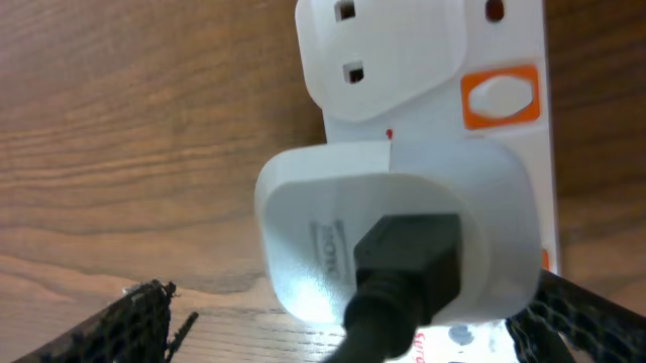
Question: Does the direction the gripper faces take it within 3.1 centimeters of the white adapter at (425, 70)? (yes/no)
Answer: no

Question: Estimate depth: the white adapter at (425, 70). Use centimeters.
Answer: approximately 9.1 centimeters

